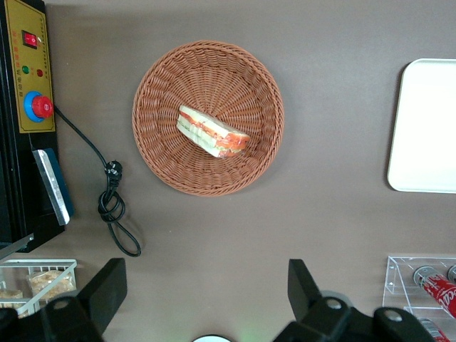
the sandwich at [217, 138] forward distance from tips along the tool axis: 318 mm
